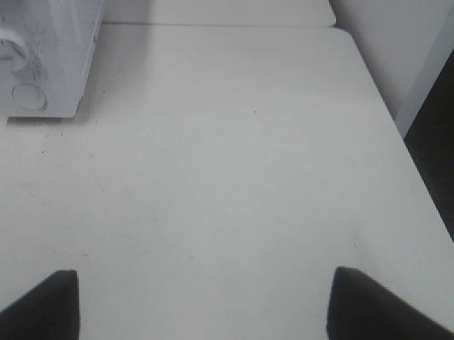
Would the centre of the photo get closer to the microwave at (19, 55) if the microwave at (19, 55) were nudged slightly rightward?
Answer:
yes
Of the two upright gridlines in a rule-of-thirds overlay, which one, left or right, is closer to the round button at (28, 96)?
Answer:
left
